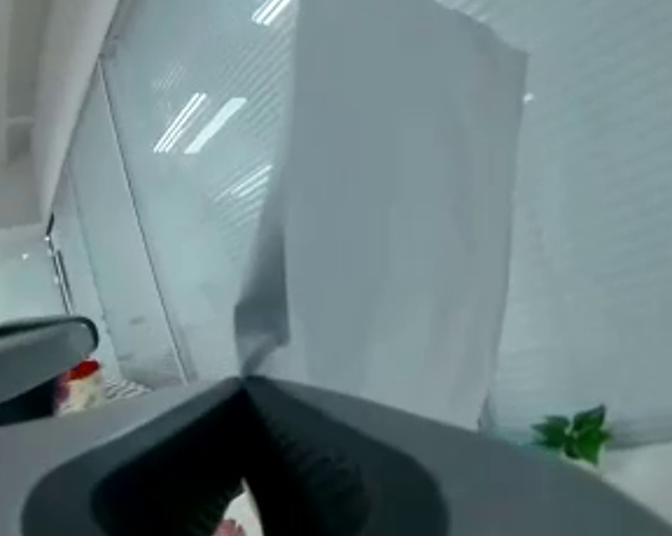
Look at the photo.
When you look at this photo, can you tell me which of the two, the point at (554, 262) or the point at (220, 238), is positioned farther away from the camera that took it? Return JSON.
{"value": "point at (220, 238)"}
When you look at this photo, can you tell me which of the two, the point at (563, 350) or the point at (19, 120), is positioned farther away from the camera that took it? Return JSON.
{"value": "point at (19, 120)"}
When you look at this photo, can you tell me which of the two, the point at (68, 85) or the point at (50, 103), is positioned farther away from the camera that took it? Return JSON.
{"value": "point at (50, 103)"}
